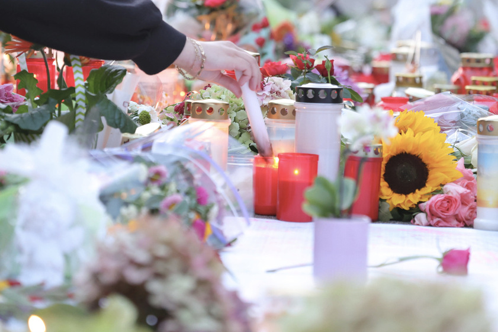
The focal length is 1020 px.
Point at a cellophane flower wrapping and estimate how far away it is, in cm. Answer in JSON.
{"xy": [172, 184], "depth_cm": 133.6}
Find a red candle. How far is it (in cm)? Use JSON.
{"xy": [294, 185], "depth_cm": 163.4}
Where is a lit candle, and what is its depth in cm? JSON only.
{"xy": [366, 179], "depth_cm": 166.7}
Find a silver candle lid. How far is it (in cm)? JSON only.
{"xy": [319, 93], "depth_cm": 163.4}
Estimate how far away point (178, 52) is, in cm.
163.0
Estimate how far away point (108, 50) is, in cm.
155.7
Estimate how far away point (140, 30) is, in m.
1.573
